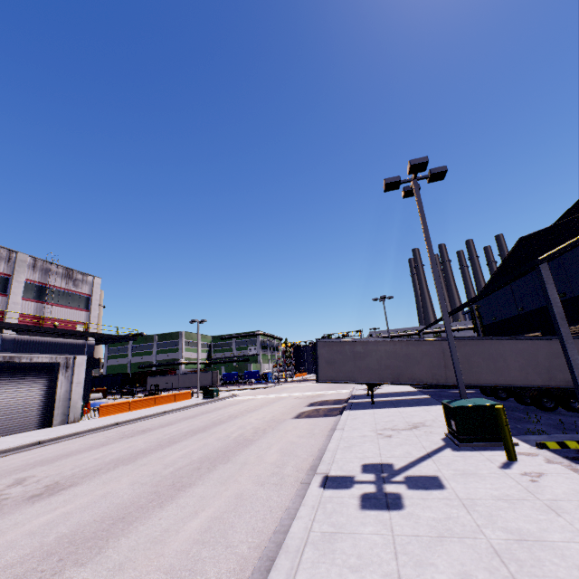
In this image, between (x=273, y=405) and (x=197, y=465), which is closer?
(x=197, y=465)

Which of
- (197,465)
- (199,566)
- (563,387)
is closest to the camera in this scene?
(199,566)

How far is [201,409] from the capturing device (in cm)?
2583

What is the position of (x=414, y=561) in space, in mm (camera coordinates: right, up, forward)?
(1598, -3466, 3691)

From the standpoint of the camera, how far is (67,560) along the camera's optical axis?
15.8 feet

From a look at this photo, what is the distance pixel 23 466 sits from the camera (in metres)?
11.2

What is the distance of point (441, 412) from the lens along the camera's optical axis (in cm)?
1330

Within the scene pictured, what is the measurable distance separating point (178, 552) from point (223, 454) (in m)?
5.92

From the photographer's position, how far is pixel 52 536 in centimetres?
563

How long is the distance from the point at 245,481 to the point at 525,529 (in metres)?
5.96

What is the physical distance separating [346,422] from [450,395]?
51.2 ft

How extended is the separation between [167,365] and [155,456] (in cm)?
7062

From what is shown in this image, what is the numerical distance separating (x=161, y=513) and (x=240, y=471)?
2.64 metres

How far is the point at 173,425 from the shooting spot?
18016 mm

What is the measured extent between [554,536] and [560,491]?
1.71 meters

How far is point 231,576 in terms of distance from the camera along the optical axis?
4094 mm

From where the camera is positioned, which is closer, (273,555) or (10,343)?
(273,555)

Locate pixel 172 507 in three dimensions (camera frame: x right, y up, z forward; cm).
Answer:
(-261, -487, 645)

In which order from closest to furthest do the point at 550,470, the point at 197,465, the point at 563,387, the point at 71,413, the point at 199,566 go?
the point at 199,566 → the point at 550,470 → the point at 197,465 → the point at 563,387 → the point at 71,413

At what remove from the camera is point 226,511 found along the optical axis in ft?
19.9

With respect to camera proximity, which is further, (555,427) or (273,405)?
(273,405)

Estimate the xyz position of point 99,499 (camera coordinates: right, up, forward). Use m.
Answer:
(-4.75, -5.28, 7.26)

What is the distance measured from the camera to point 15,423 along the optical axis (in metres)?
18.2
